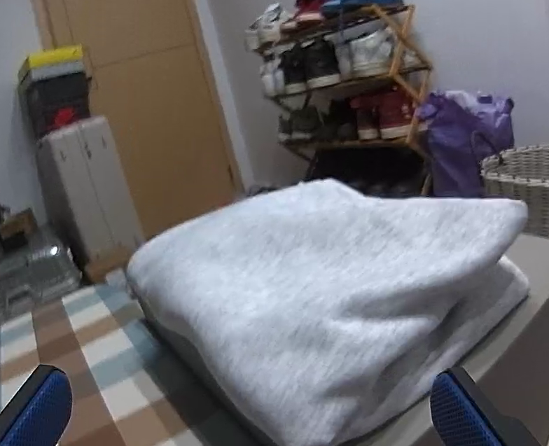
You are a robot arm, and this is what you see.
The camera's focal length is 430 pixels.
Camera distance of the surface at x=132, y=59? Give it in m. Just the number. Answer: 2.30
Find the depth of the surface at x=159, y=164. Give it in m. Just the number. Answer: 2.49
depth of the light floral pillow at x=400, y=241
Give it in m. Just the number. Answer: Light floral pillow not visible
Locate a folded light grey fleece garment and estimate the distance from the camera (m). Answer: x=332, y=290, 0.29 m
